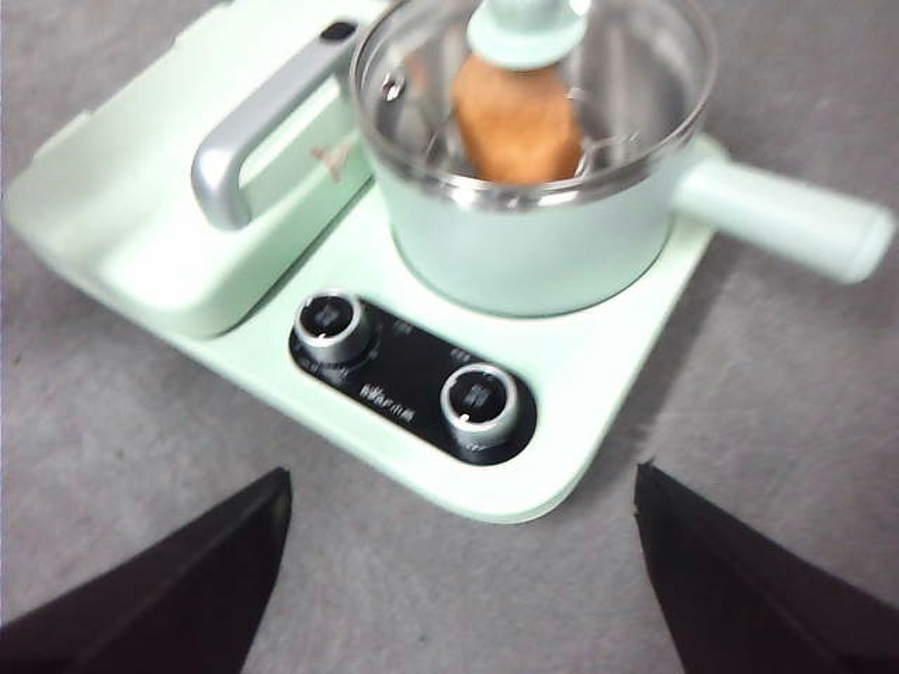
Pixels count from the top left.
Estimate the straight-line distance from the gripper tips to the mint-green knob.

The gap is 20.3 cm.

